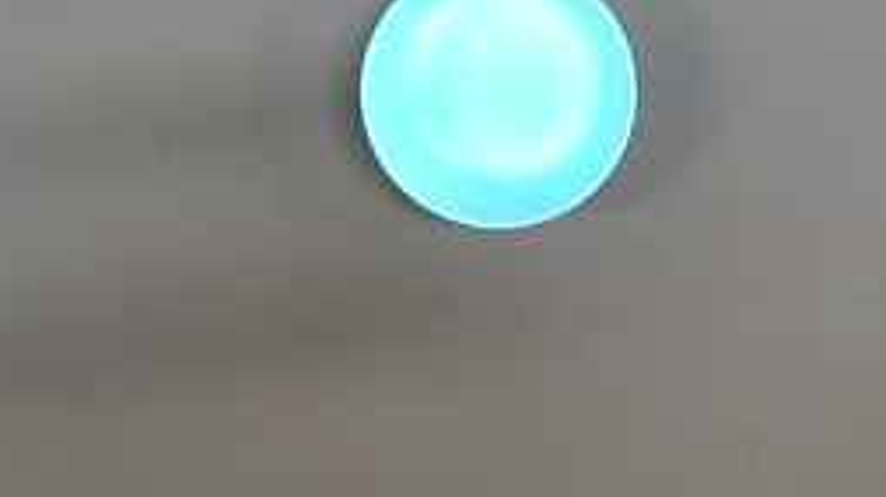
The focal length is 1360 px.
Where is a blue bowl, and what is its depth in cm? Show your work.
Location: (499, 64)
Endpoints: (362, 92), (635, 92)
Size in pixels = 635 − 362 = 273 px
Physical size ≈ 12.2 cm
Depth = focal length × physical size ÷ size in pixels = 1360 × 12.2 ÷ 273 = 60.8 cm
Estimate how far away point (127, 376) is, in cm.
66.4
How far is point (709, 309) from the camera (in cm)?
64.8
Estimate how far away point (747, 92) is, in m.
0.628
